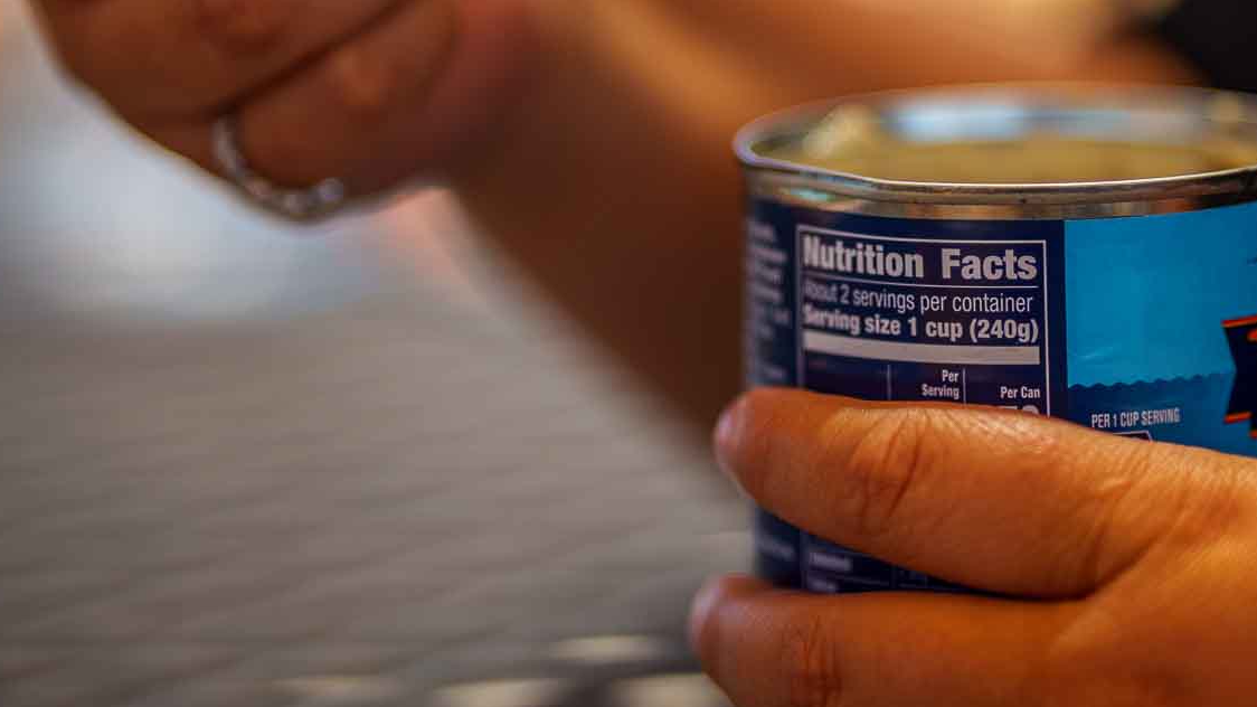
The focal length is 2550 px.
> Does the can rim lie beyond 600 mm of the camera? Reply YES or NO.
NO
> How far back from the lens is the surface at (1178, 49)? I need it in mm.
The depth is 513 mm.
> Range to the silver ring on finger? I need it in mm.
392 mm or so.
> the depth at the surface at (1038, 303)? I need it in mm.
The camera is 287 mm from the surface at (1038, 303).
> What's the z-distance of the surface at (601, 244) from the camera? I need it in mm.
The camera is 456 mm from the surface at (601, 244).
